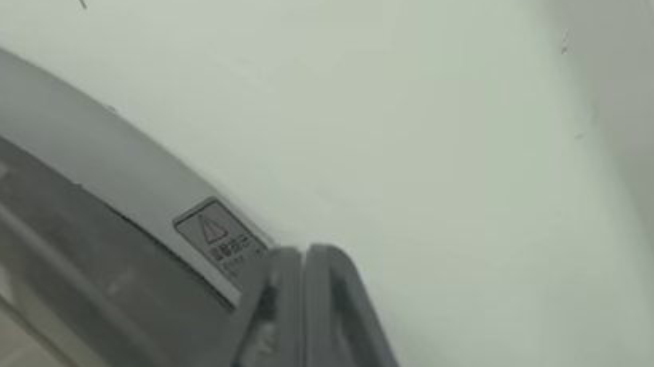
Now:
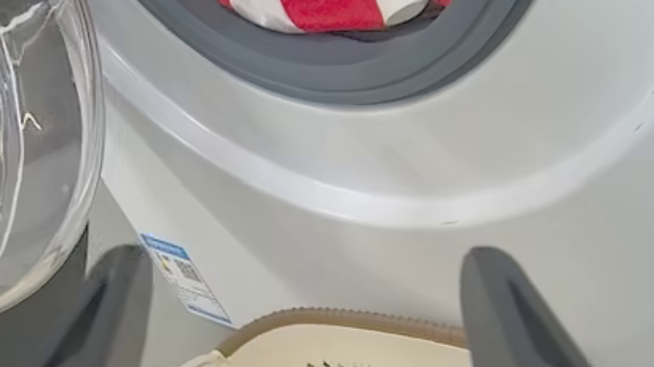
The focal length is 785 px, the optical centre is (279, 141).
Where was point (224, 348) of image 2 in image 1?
out of view
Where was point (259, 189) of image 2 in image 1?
out of view
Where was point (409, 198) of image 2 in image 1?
out of view
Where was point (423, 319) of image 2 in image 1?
out of view
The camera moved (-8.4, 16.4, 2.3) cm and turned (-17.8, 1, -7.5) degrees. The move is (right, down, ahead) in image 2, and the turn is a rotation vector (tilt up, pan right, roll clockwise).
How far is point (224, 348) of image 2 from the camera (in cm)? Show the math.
Same point in image 1: out of view, so can't triangulate
Estimated depth ~ 55.2 cm
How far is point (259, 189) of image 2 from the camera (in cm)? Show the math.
Same point in image 1: out of view, so can't triangulate
Estimated depth ~ 53.6 cm
